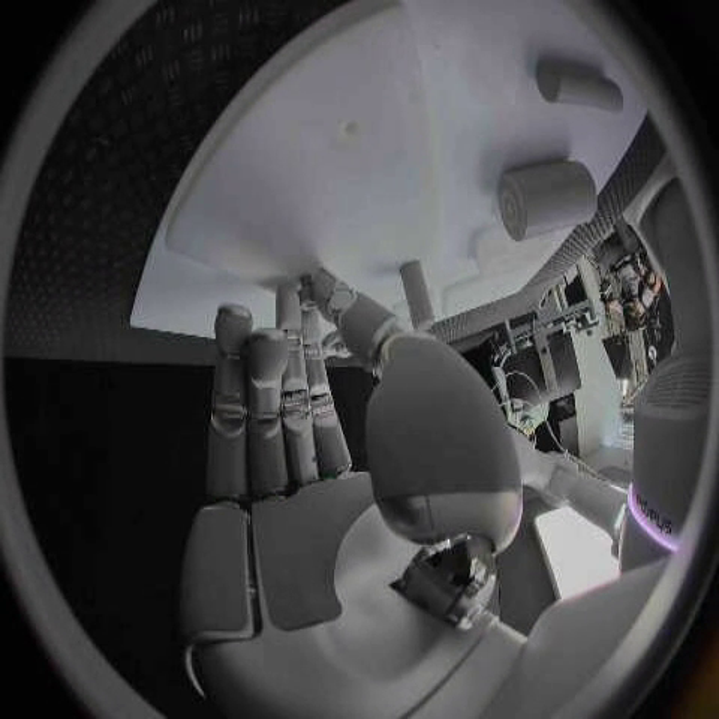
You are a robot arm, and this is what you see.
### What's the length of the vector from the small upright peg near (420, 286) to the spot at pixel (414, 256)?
About 1.8 centimetres

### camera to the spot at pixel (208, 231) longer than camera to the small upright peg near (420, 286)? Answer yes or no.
No

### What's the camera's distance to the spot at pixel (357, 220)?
About 8.9 centimetres

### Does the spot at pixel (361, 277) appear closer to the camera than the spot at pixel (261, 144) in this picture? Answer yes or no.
No

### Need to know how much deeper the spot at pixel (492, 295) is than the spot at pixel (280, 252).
About 18.7 centimetres

